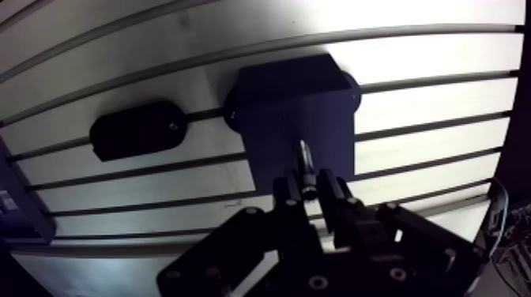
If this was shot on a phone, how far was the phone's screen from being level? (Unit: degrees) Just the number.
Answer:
34
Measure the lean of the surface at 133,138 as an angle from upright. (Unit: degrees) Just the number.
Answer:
77
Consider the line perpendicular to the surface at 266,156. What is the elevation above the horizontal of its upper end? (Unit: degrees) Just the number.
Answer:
90
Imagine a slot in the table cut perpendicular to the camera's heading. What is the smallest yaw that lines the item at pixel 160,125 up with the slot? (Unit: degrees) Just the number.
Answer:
8
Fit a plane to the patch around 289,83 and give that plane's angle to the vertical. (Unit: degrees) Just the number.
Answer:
2
